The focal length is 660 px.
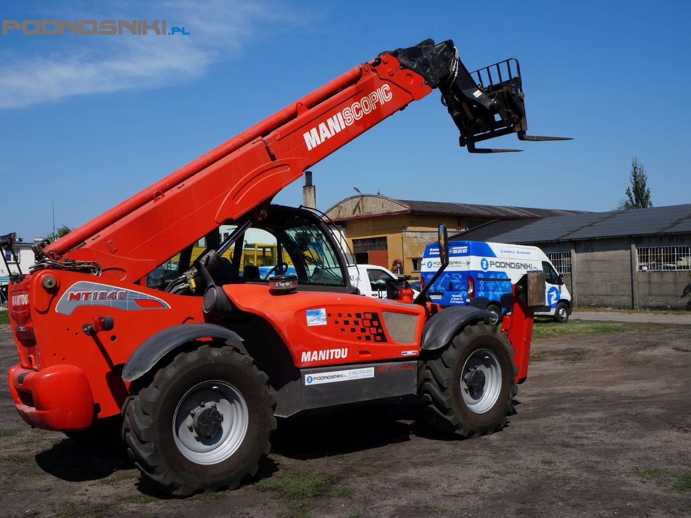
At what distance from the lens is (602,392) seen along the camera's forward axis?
9.59 meters

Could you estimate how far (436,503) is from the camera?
16.2 feet

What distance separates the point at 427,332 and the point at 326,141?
2249mm

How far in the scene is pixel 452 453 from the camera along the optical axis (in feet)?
21.1

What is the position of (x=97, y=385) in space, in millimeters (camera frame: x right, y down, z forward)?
(-2020, 1033, 5379)

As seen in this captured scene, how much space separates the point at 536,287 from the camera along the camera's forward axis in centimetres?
799

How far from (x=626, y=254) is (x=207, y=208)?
2543 cm

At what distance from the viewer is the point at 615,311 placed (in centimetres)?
2729

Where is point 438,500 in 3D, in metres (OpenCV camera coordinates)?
(0.70, 1.83, 5.02)

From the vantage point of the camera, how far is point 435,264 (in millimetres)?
19380

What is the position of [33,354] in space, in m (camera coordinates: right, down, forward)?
(-2.60, 0.80, 5.49)

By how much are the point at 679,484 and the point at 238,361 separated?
3.65m

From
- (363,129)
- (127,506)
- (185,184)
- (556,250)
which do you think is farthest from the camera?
(556,250)

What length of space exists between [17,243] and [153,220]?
5.65 ft

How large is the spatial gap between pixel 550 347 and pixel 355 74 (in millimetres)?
9923

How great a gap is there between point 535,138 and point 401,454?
4.23 meters

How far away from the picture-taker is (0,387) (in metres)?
11.4

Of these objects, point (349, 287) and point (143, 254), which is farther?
point (349, 287)

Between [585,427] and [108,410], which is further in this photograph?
[585,427]

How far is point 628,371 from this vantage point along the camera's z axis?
11.7 m

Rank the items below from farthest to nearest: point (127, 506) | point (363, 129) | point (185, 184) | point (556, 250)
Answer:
point (556, 250)
point (363, 129)
point (185, 184)
point (127, 506)

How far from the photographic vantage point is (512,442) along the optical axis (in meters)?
6.77

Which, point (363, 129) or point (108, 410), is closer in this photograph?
point (108, 410)
